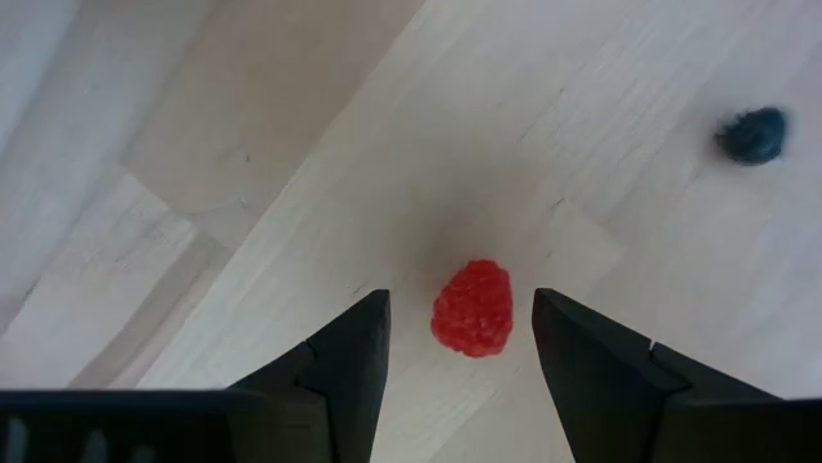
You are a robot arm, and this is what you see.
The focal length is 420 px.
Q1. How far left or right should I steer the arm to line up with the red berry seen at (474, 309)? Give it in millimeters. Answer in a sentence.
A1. My estimate is 7 mm to the right.

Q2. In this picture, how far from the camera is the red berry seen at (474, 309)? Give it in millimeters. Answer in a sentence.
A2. The red berry seen at (474, 309) sits about 116 mm away.

